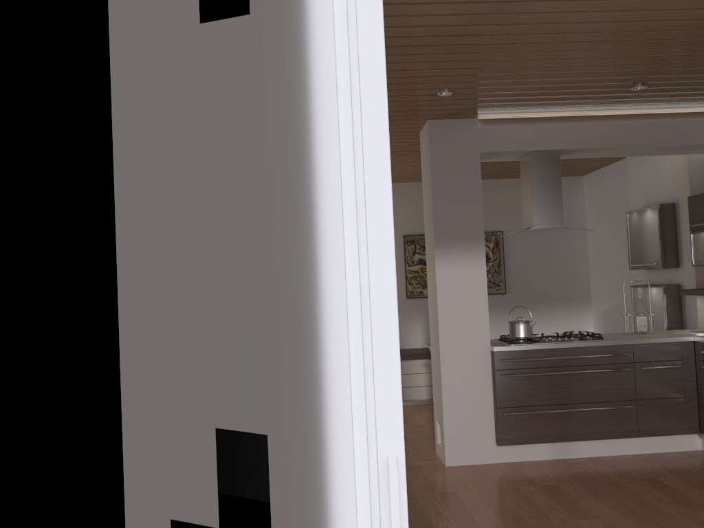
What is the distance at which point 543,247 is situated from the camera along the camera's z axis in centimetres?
780

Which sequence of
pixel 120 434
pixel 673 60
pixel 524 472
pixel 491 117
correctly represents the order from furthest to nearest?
pixel 491 117 → pixel 524 472 → pixel 673 60 → pixel 120 434

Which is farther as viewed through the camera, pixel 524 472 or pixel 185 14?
pixel 524 472

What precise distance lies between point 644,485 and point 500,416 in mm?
1056

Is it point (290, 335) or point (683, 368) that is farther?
point (683, 368)

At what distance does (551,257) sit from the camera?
25.6ft

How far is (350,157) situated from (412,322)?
21.4ft

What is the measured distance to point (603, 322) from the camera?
7480 mm

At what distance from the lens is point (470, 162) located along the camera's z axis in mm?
4802

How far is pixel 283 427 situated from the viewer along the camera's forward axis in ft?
4.09

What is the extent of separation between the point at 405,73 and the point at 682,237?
133 inches

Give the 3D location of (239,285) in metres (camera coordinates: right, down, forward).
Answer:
(-0.23, 0.04, 1.25)

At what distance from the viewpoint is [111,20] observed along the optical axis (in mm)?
1259

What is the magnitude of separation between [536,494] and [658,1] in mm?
2981

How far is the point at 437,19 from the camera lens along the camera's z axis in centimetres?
297

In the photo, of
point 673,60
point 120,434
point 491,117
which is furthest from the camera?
point 491,117

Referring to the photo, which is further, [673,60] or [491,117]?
[491,117]

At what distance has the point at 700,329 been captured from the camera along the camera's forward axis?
5.28 metres

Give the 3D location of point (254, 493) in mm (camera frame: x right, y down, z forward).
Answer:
(-198, 467, 1238)

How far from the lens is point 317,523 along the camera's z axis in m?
1.24

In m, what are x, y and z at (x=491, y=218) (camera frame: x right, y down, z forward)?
(1.78, -0.58, 7.79)

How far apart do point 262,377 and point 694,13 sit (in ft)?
9.82

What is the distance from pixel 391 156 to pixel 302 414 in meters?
5.08
